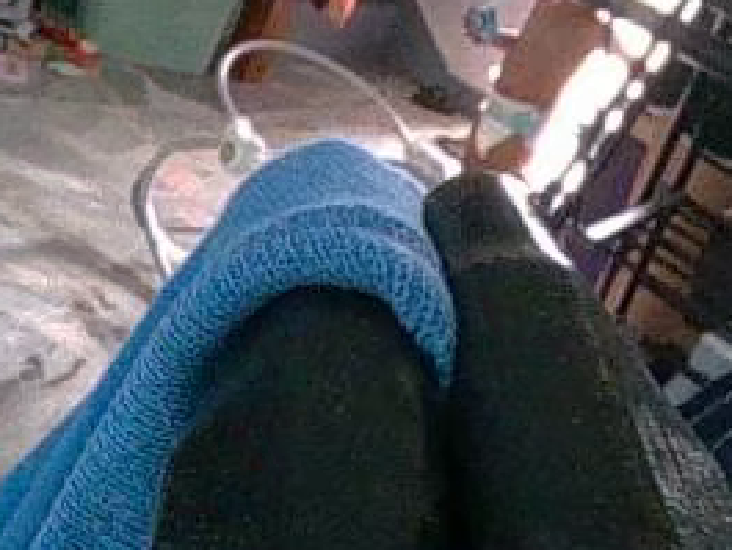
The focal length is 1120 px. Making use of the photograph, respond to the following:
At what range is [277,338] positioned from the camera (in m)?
0.066

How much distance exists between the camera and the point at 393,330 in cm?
6.8

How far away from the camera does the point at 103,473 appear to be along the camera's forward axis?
0.076 metres

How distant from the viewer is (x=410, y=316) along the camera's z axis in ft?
0.226

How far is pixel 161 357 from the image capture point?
75 mm

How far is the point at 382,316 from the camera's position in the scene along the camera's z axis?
69mm

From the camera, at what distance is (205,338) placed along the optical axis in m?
0.072

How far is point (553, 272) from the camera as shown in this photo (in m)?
0.077
